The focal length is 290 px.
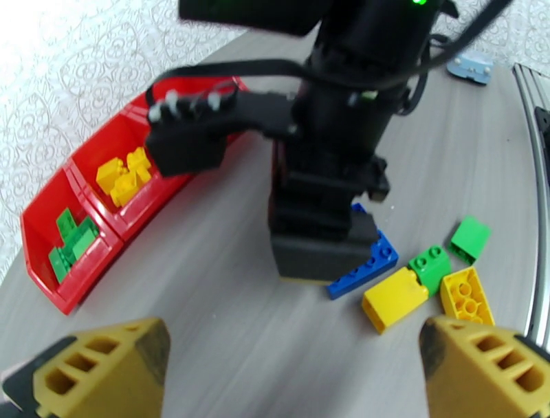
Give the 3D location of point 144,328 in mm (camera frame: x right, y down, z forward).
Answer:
(-46, 41, 77)

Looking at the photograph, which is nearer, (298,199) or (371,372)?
(298,199)

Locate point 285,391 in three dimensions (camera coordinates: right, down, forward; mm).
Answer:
(-1, 146, 184)

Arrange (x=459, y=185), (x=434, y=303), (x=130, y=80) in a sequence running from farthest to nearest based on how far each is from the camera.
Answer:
(x=130, y=80), (x=459, y=185), (x=434, y=303)

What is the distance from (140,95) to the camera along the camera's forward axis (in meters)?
0.378

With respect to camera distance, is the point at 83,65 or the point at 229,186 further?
the point at 83,65

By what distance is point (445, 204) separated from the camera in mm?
260

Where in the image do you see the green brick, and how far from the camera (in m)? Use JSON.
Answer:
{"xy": [430, 267], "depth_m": 0.197}

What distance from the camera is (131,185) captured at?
306 mm

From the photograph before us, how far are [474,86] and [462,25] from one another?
0.240 meters

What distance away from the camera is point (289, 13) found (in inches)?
3.65

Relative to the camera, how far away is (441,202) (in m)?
0.263

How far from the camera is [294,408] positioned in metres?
0.174

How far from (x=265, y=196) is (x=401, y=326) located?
190 mm

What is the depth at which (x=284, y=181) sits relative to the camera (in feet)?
0.456

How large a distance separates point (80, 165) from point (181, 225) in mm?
204

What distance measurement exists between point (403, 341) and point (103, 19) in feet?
2.245

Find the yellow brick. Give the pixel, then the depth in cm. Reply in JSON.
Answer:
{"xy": [394, 298], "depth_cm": 18.7}

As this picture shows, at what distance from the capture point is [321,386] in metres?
0.182
